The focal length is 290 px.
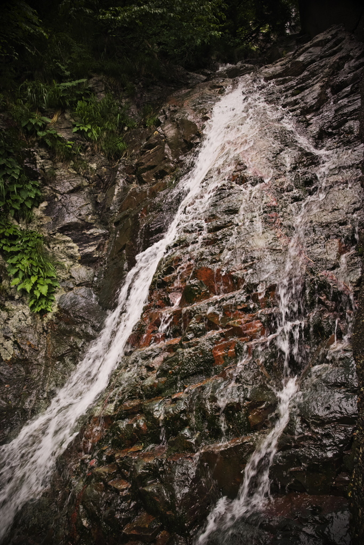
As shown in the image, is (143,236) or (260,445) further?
(143,236)

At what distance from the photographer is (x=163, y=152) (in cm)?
680

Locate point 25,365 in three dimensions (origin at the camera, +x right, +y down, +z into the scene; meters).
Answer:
(-2.66, 1.58, 4.95)

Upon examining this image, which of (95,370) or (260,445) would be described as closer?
(260,445)

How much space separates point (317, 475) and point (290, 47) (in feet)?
34.2

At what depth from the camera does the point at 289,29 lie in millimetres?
10578

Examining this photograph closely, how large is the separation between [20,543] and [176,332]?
9.15 ft

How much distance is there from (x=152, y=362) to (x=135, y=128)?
6.85 m

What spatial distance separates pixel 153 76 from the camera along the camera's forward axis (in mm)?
9305

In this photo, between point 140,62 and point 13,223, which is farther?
point 140,62

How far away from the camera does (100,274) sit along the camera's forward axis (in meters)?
6.01

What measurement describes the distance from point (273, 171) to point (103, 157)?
4.52 meters

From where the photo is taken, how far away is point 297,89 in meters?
6.55

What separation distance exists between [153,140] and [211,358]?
5.78m

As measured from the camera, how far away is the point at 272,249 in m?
4.05

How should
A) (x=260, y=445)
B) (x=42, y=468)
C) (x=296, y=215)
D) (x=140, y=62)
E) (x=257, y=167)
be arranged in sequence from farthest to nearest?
(x=140, y=62)
(x=257, y=167)
(x=296, y=215)
(x=42, y=468)
(x=260, y=445)

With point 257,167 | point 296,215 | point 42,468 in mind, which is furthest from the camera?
point 257,167

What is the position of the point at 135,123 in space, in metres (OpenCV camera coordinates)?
(-1.30, -4.17, 8.16)

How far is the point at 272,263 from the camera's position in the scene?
3.89 meters

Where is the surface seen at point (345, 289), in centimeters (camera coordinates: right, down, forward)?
(187, 20, 332)

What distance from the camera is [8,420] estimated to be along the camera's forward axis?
14.6ft

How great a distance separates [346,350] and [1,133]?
24.5 ft

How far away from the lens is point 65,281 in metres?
5.80
